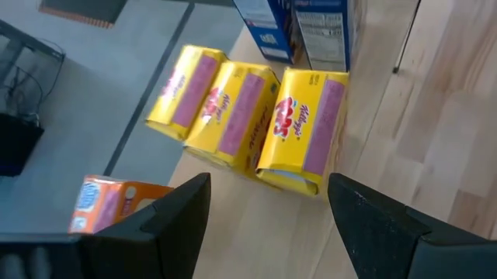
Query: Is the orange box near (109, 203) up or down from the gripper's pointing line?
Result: down
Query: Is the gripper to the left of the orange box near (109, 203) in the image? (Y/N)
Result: N
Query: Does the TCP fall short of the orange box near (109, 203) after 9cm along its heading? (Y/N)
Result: N
